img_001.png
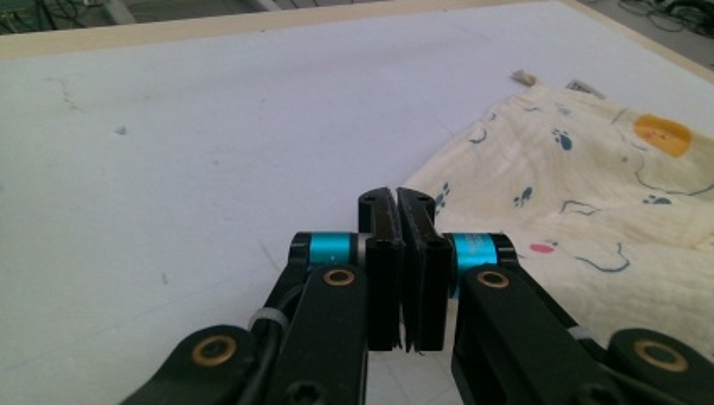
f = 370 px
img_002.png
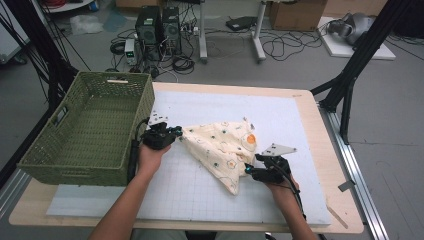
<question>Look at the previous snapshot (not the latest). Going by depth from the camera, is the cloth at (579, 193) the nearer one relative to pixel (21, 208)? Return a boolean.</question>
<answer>False</answer>
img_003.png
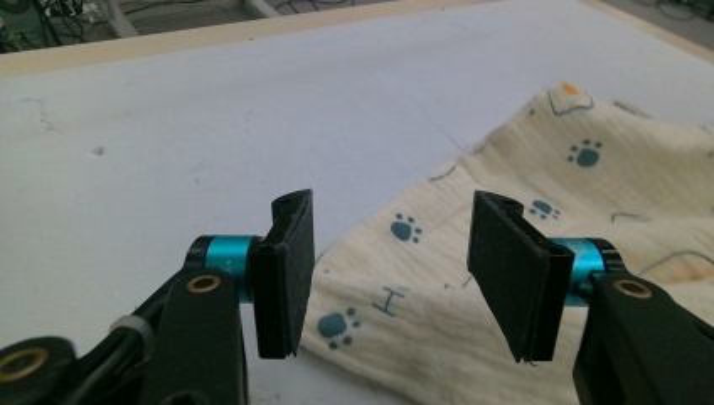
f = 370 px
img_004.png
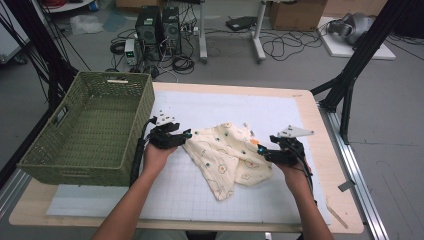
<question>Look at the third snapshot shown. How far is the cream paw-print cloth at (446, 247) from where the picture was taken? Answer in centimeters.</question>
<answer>The cream paw-print cloth at (446, 247) sits about 17.8cm away.</answer>
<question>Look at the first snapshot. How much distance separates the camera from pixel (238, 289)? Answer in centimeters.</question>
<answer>15.7cm.</answer>
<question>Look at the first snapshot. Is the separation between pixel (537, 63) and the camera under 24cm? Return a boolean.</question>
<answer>False</answer>
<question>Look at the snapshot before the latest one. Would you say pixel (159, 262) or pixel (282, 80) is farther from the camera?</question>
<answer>Probably pixel (282, 80).</answer>
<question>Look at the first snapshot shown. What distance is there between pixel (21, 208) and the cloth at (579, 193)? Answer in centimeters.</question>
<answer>Approximately 29.3cm.</answer>
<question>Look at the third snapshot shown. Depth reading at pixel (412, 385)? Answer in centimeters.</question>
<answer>It's about 13.3cm away.</answer>
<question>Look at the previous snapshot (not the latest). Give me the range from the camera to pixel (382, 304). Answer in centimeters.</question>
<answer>Approximately 14.7cm.</answer>
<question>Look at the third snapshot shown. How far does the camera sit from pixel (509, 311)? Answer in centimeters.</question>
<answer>Looks like 8.3cm.</answer>
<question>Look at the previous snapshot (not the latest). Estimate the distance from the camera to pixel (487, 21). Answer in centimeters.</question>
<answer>Depth: 36.6cm.</answer>
